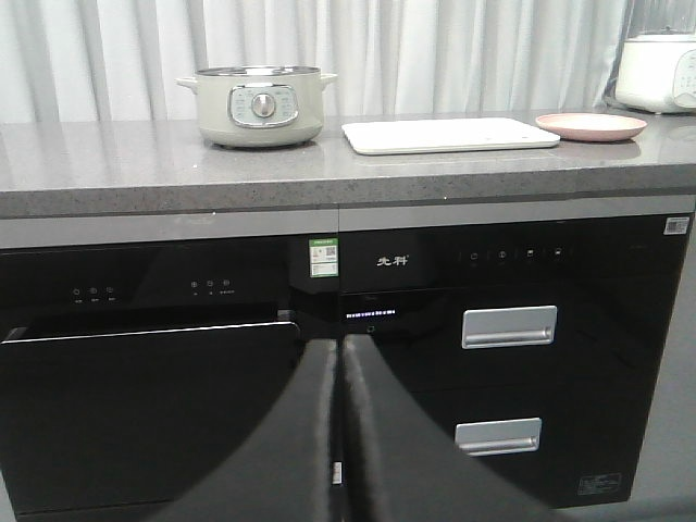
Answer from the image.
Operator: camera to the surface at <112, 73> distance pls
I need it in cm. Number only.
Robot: 132.6
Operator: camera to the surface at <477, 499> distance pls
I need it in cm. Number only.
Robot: 6.1
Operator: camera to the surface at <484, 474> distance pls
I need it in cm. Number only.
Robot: 6.7
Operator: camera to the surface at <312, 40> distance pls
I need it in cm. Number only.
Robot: 134.4
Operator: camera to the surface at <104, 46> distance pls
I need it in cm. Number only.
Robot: 130.3
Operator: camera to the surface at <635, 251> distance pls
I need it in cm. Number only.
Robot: 90.8
